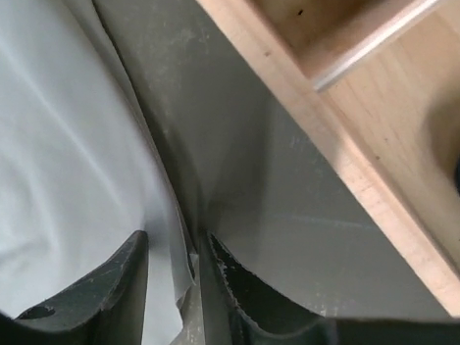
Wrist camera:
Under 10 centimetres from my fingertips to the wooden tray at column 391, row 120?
Yes
